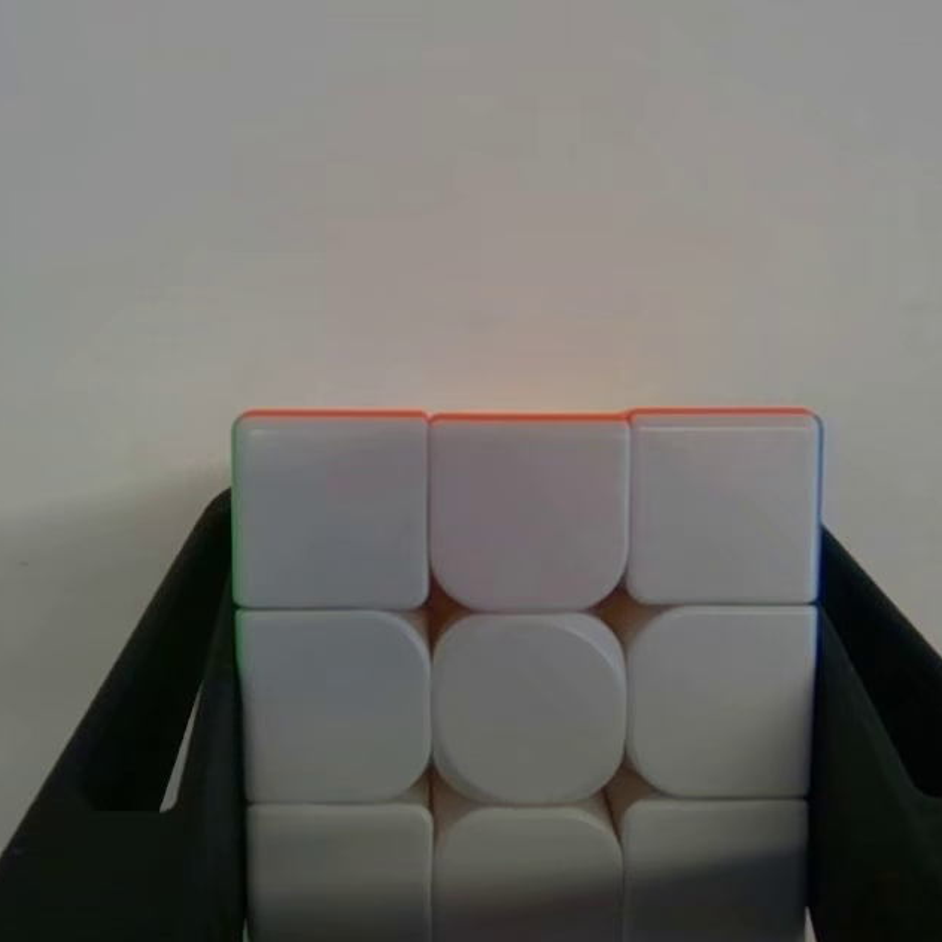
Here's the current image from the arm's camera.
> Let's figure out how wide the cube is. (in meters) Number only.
0.020
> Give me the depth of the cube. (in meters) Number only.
0.101
